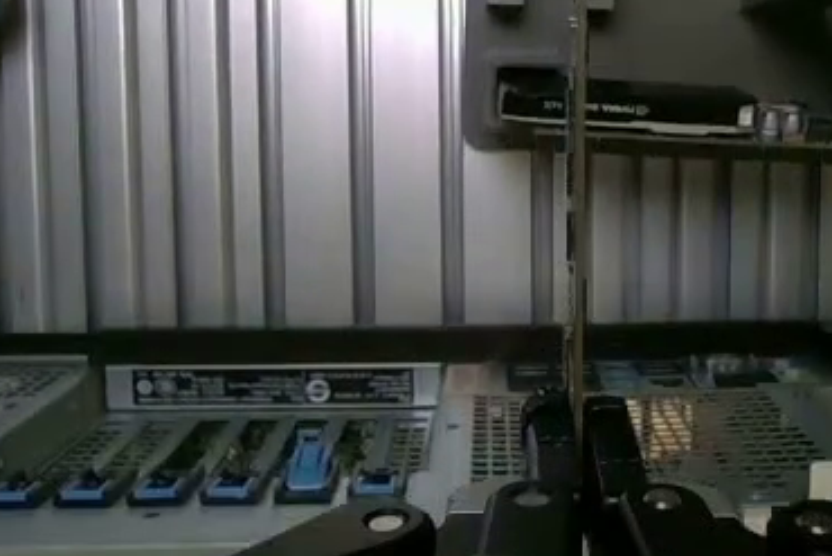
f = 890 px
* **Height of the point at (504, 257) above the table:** 0 in.
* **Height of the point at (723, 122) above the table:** 3 in.
